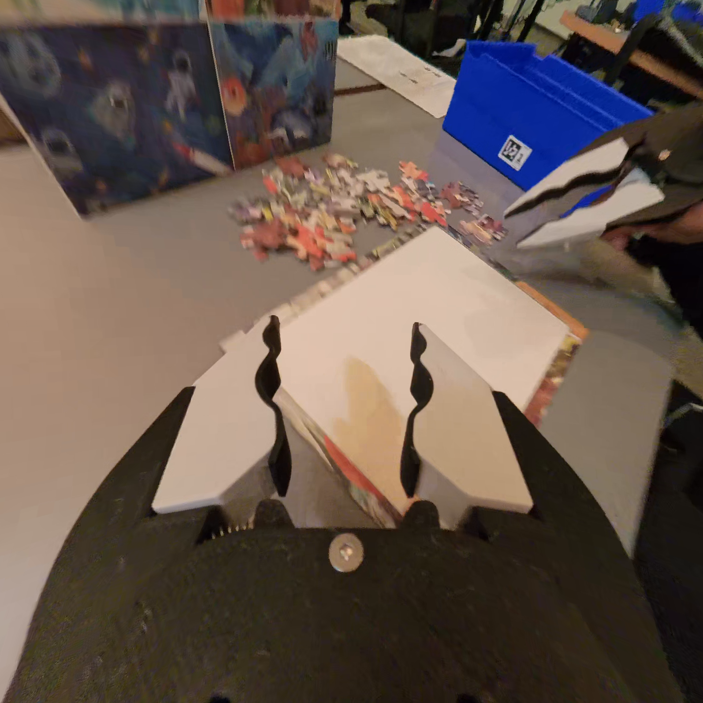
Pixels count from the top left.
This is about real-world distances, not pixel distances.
Tell me the distance between the spot at 339,190 and the spot at 460,281. A rough figure will do.
17 centimetres.
Estimate the real-world distance between the spot at 215,267 and the spot at 432,137. A rough figure will do.
43 centimetres.
What's the distance from my viewpoint to the spot at 126,172? A rough figure will do.
25 centimetres.
Determine whether the spot at 432,137 is located at a distance greater than 100 centimetres from the camera. Return a boolean.
False
Estimate how far the spot at 434,191 lies from the spot at 25,583 in the physical scene. A rough figure will do.
49 centimetres.
